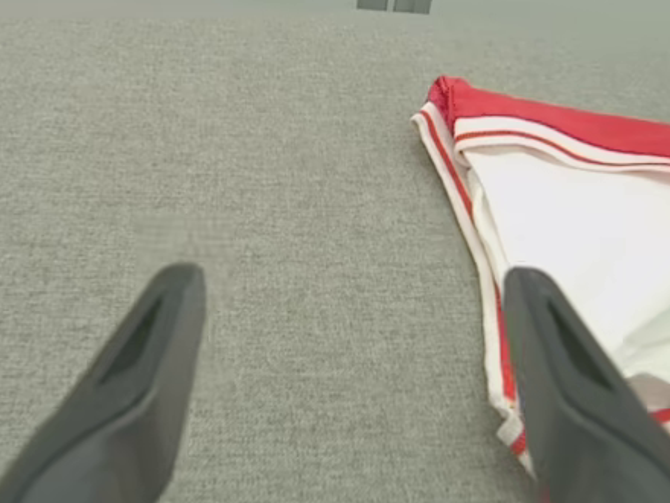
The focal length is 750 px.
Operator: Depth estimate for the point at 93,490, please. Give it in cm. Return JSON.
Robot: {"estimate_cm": 7.1}
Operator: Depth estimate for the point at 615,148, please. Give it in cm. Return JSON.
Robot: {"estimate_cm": 29.3}
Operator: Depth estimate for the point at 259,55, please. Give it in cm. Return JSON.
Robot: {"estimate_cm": 37.6}
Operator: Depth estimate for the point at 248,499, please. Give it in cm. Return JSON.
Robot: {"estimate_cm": 19.0}
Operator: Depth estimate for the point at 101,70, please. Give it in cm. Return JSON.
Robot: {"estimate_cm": 34.3}
